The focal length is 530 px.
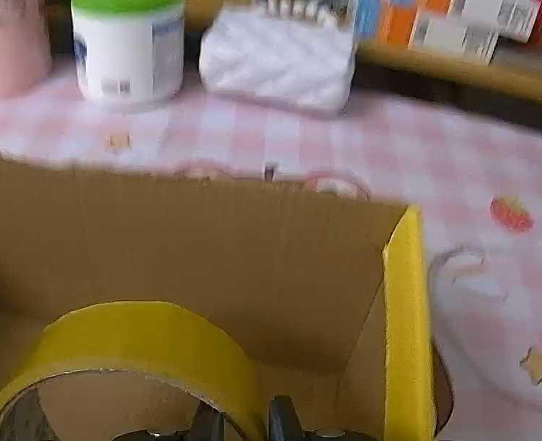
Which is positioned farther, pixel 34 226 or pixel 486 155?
pixel 486 155

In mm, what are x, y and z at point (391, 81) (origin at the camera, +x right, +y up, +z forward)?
(117, 136, 504)

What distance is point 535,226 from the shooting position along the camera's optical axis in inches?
15.33

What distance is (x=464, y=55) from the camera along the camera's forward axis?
19.67 inches

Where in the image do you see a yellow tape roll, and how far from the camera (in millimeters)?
[145, 339], 121 millimeters

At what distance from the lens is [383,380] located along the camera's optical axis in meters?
0.17

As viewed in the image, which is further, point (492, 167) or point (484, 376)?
point (492, 167)

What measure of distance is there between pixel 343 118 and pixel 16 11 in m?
0.29

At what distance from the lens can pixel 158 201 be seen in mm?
204

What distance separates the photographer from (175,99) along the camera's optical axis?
45.0 cm

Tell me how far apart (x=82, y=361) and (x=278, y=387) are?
166 mm

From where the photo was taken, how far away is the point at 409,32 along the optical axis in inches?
19.31

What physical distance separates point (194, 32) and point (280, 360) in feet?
1.05

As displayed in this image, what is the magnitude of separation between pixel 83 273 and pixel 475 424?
215 millimetres

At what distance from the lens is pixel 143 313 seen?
12.9 cm

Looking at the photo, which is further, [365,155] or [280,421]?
[365,155]

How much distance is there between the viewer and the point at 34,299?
10.17 inches

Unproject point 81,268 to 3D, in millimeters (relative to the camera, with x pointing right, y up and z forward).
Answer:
(-87, -21, 236)
